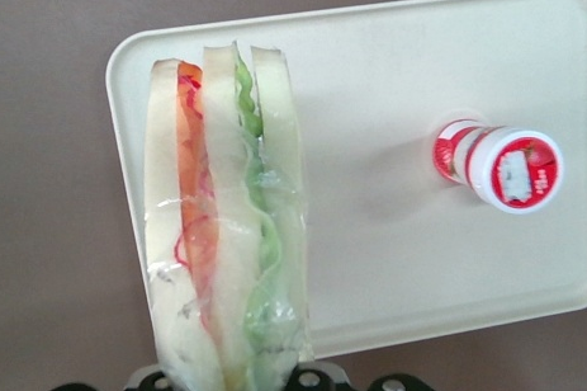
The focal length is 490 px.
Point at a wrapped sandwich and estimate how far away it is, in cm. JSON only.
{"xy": [228, 243], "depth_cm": 12.4}
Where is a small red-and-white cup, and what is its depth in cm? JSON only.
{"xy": [498, 165], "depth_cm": 30.0}
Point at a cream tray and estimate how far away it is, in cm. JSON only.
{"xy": [396, 64], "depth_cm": 36.3}
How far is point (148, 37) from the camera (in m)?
0.339
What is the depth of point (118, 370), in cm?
38.4
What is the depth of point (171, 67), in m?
0.166
